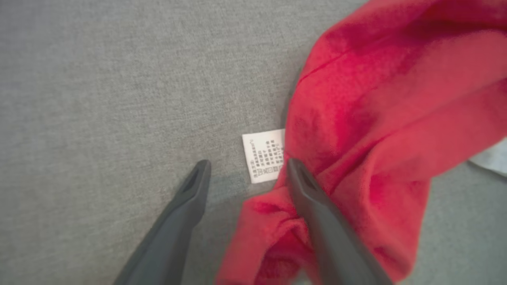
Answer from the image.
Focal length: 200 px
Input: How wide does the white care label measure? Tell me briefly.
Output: Best guess: 0.021 metres.
